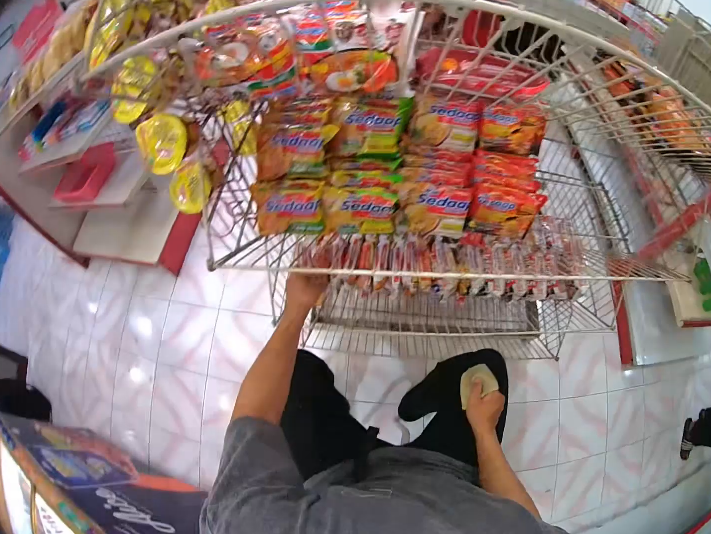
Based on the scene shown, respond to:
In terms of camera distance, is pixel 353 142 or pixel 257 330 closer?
pixel 353 142

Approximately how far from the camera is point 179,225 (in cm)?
120.2

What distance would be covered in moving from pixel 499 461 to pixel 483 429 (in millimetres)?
74

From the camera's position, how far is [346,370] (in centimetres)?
109.5

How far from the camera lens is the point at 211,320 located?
1183 millimetres

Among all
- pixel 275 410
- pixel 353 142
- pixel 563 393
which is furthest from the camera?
pixel 563 393

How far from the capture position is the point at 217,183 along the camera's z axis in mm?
411

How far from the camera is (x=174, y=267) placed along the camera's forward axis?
123.2cm

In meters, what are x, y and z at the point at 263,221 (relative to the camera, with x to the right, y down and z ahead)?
(-0.169, -0.083, 0.536)

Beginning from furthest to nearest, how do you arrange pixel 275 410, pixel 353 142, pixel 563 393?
pixel 563 393 → pixel 353 142 → pixel 275 410

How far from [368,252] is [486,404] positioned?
0.478m

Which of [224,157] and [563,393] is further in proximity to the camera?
[563,393]

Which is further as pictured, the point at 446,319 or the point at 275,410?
the point at 446,319

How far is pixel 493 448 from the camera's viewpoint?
44.3 centimetres

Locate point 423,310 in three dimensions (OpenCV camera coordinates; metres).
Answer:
(0.263, 0.170, 1.154)

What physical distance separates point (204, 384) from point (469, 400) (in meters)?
1.019

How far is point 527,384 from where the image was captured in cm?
96.8

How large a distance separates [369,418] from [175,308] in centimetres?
93.2

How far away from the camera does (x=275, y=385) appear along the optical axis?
1.434 feet

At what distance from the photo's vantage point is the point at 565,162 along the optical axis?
1.170m

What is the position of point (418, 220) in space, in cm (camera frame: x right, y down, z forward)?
(11.3, -8.3, 53.3)

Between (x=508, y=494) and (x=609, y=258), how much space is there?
697mm

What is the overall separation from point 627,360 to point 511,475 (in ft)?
3.739
